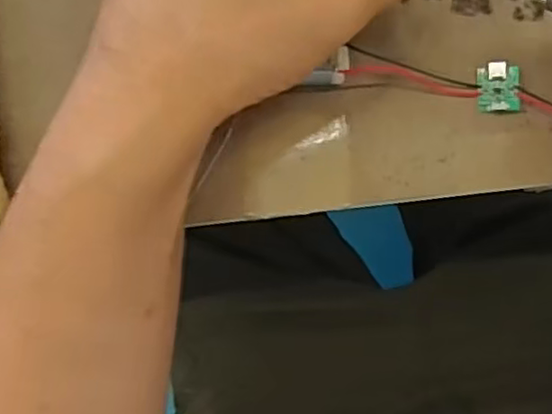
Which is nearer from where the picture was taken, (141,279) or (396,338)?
(141,279)

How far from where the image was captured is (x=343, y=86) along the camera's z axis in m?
0.279

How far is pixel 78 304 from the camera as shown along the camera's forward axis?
0.237 metres

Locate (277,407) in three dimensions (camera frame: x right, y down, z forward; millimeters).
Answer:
(2, 137, 437)

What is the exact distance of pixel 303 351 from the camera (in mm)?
435

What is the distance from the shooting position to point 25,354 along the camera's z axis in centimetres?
23.8

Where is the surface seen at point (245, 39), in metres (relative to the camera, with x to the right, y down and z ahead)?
(-0.007, -0.051, 0.213)

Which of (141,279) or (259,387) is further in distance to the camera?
(259,387)

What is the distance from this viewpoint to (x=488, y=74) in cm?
26.7

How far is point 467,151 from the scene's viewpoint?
10.69 inches

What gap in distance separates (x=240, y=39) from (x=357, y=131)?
0.264 ft

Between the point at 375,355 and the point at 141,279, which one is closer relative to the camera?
the point at 141,279

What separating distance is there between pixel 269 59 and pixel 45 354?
0.125m

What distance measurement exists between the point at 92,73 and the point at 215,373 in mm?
296

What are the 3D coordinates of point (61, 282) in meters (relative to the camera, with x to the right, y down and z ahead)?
(-0.067, 0.026, 0.231)

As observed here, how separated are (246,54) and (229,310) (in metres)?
0.280

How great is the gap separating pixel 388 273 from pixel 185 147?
0.382m

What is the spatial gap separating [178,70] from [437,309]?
11.54 inches

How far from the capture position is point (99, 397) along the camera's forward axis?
25.1 centimetres

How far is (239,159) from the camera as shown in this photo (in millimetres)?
283

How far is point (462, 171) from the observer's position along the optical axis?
272 millimetres
